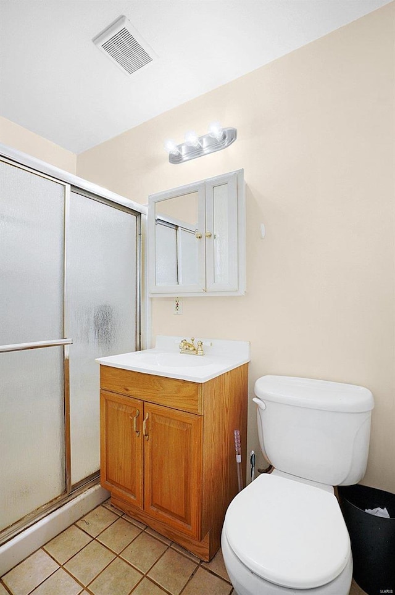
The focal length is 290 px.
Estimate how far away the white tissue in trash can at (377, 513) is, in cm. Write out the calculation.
Edges: (365, 510), (389, 514)
Real size ≈ 10.4 cm
Size in pixels = √((389 - 365)² + (514 - 510)²) = 24 px
Depth = focal length × real size / size in pixels = 290 × 10.4 / 24 = 125.7 cm
